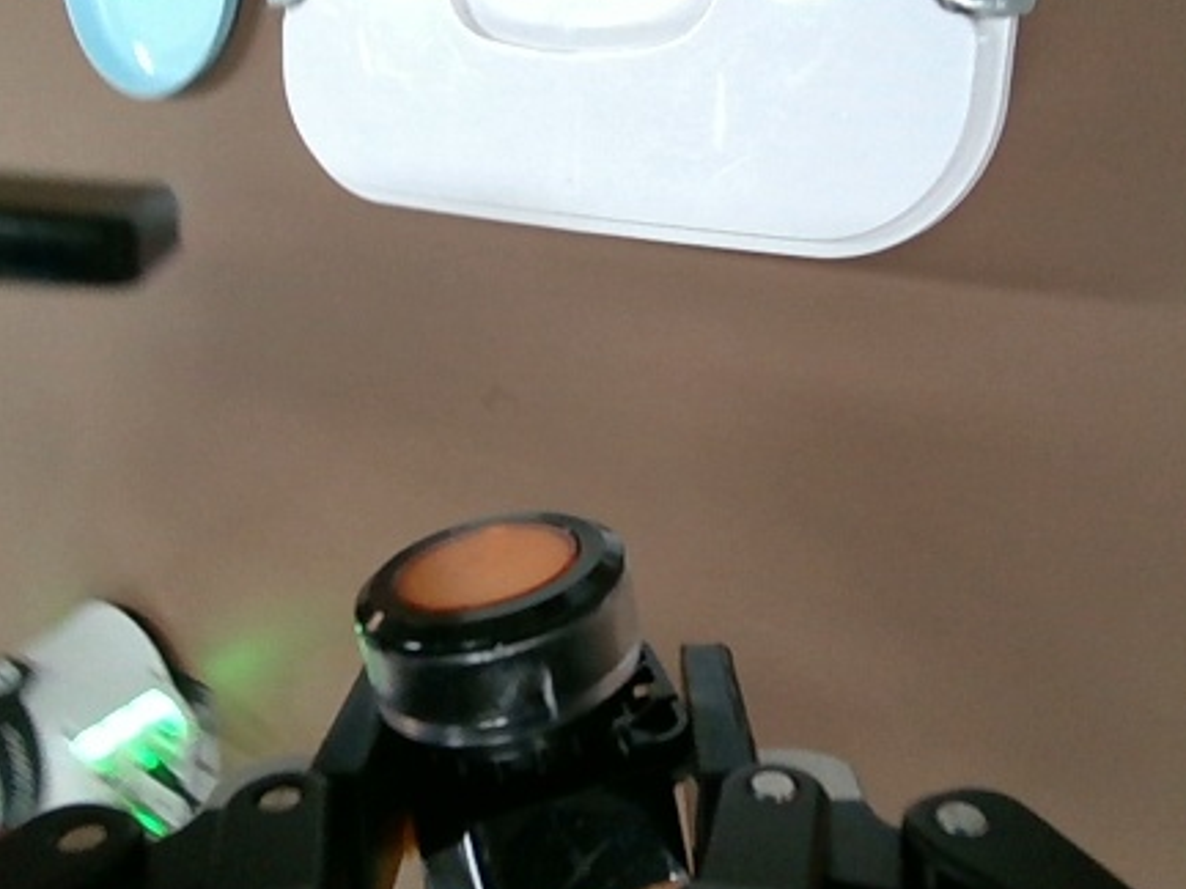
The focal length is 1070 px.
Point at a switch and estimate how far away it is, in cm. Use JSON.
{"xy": [495, 613], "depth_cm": 12.3}
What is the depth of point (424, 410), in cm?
69.8
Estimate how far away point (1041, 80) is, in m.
0.479
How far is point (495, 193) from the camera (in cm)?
45.3
